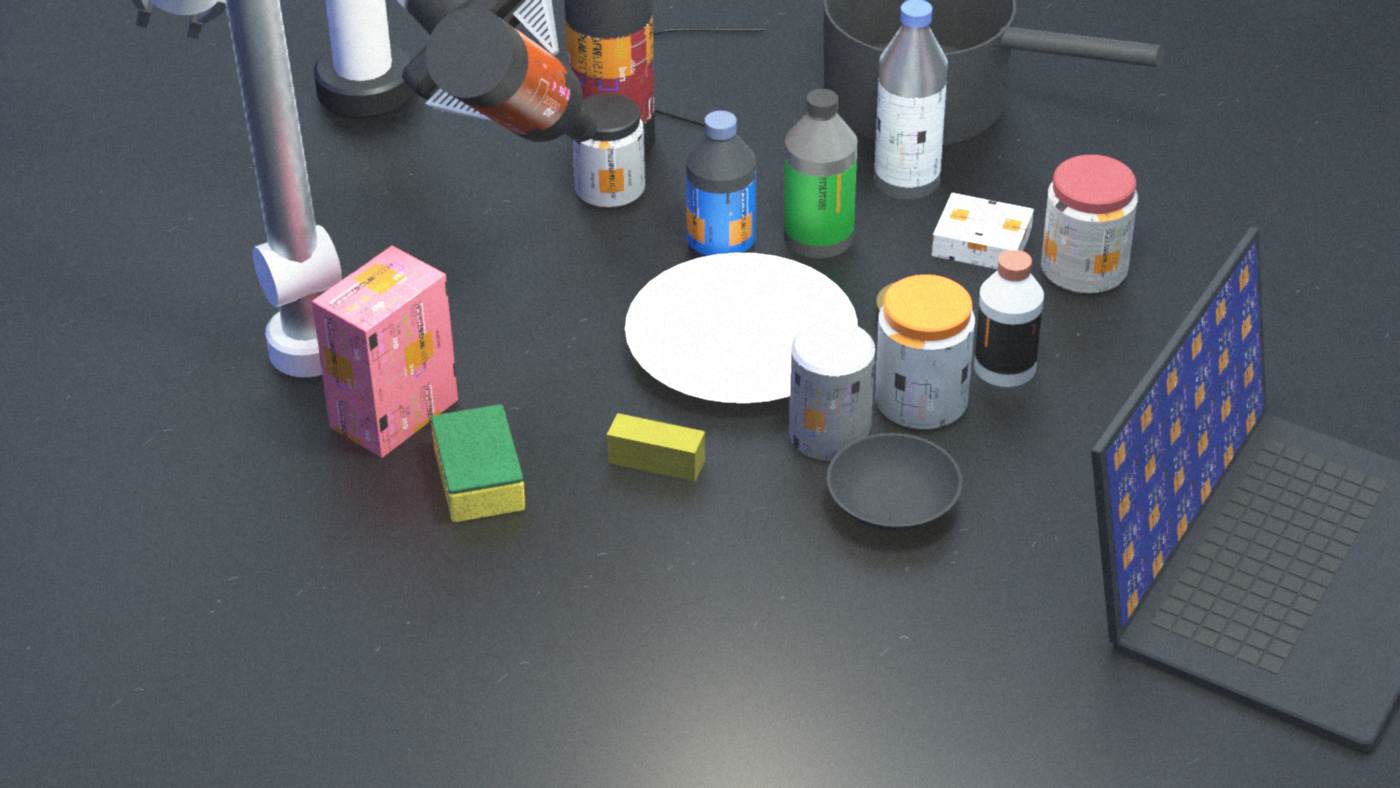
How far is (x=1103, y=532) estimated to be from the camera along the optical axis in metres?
2.002

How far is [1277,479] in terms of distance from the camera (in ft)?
7.252

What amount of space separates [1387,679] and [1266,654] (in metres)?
0.098

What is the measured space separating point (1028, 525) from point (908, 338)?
0.195 metres

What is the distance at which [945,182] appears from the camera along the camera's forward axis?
8.405 ft

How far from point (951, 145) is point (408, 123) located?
0.573 metres

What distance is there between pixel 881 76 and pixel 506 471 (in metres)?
0.588

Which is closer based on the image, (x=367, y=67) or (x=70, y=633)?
(x=70, y=633)

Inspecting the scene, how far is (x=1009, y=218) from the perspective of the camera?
8.101 ft

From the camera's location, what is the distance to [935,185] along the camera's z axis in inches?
100.31

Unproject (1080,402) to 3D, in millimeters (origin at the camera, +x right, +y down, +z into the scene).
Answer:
(351, 8, 2308)

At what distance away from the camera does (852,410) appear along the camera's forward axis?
7.256ft

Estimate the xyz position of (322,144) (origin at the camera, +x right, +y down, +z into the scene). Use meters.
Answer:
(-0.396, -0.261, 2.622)

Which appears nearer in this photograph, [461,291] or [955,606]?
[955,606]

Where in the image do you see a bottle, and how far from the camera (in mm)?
(910, 107), 2466 mm

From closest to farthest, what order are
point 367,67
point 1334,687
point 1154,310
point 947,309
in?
point 1334,687 → point 947,309 → point 1154,310 → point 367,67

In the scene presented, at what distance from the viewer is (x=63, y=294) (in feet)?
8.005

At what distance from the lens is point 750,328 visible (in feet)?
7.826

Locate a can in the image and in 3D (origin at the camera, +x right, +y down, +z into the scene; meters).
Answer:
(830, 387), at (0.114, -0.006, 2.188)
